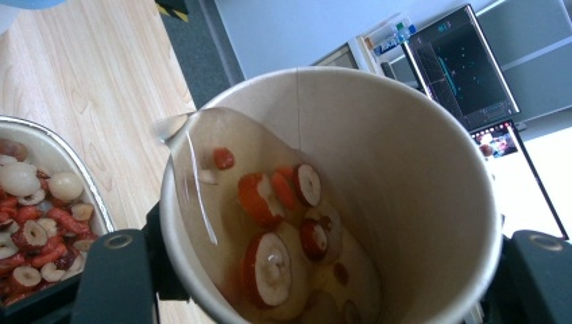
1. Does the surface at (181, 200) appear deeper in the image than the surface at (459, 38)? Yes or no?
No.
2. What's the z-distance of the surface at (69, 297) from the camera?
About 2.5 inches from the camera.
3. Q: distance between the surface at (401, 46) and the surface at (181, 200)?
74.1 inches
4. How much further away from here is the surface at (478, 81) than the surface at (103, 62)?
By about 44.5 inches.
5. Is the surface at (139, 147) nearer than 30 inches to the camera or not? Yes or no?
Yes.
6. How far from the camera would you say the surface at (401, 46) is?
Roughly 66.4 inches from the viewpoint.
